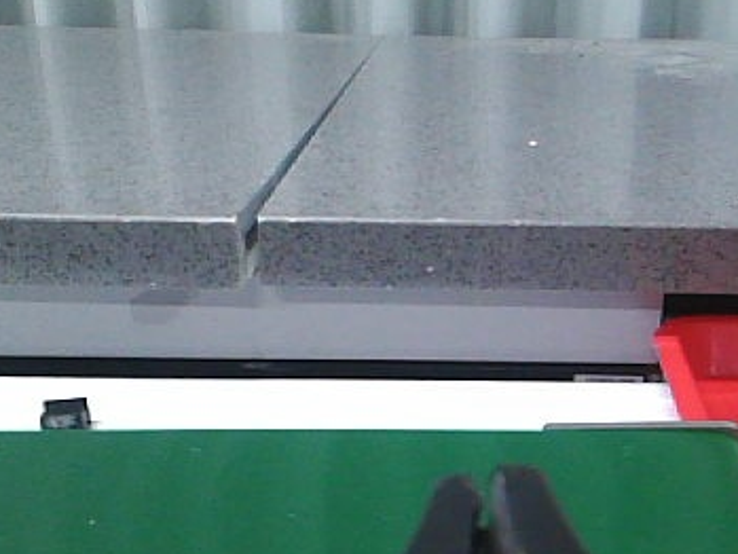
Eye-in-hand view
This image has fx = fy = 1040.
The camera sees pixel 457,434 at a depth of 38.7 cm.
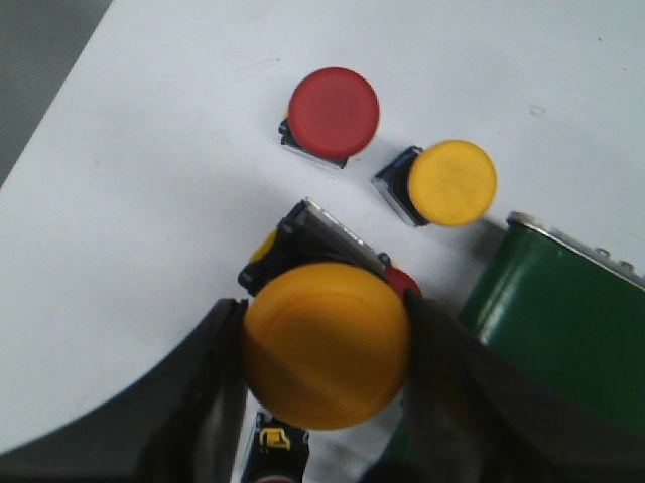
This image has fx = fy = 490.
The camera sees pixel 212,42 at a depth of 27.1 cm.
